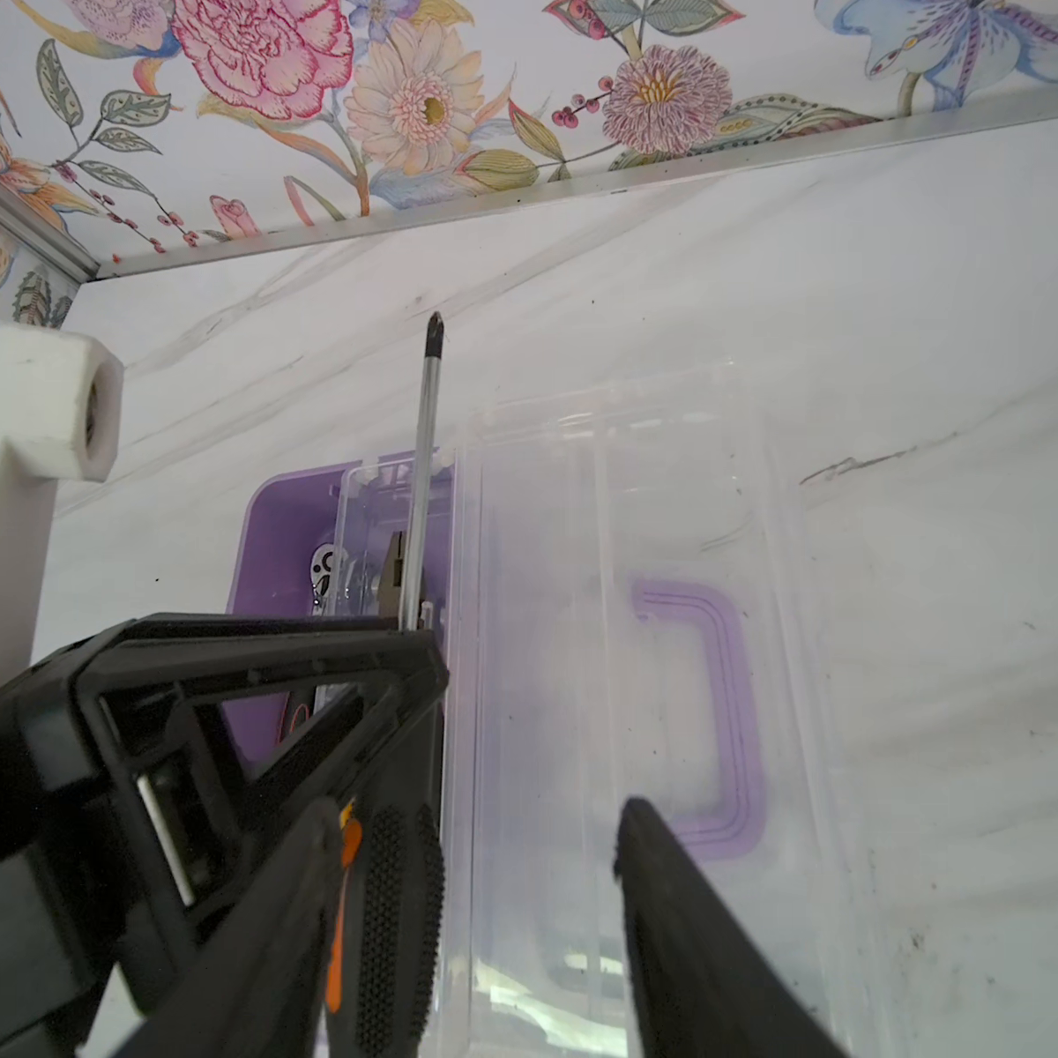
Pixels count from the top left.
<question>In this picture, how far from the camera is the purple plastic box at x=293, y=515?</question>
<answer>16.3 in.</answer>
